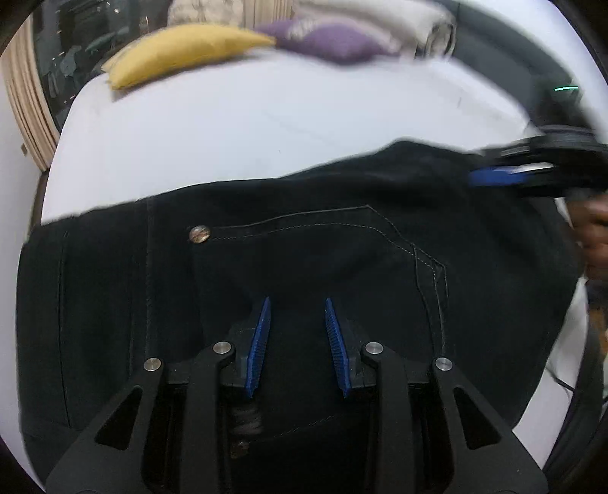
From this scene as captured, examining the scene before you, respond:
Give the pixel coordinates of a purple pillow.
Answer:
[334,38]

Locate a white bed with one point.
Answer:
[265, 125]

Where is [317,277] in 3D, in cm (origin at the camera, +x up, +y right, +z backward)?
(-1.7, 1.2, -12.8)

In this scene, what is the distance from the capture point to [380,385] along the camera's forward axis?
58mm

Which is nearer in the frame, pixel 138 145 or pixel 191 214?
pixel 191 214

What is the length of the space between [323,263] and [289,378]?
0.065 m

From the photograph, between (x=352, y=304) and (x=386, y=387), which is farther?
(x=352, y=304)

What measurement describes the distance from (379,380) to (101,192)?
340mm

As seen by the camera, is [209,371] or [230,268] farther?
[230,268]

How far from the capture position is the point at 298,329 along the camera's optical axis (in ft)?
0.369

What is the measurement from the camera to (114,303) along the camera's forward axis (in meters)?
0.108

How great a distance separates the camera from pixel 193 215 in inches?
5.51

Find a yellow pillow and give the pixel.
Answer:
(182, 49)

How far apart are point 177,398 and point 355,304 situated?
0.097m

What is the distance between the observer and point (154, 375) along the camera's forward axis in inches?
2.30

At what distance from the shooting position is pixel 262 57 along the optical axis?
511 millimetres

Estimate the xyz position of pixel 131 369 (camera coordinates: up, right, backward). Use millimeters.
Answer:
(-64, -86, -89)

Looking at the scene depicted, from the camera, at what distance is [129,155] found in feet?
0.861

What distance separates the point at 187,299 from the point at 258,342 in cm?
5.6

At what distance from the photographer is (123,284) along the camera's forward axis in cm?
11.4

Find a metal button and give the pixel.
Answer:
(198,233)
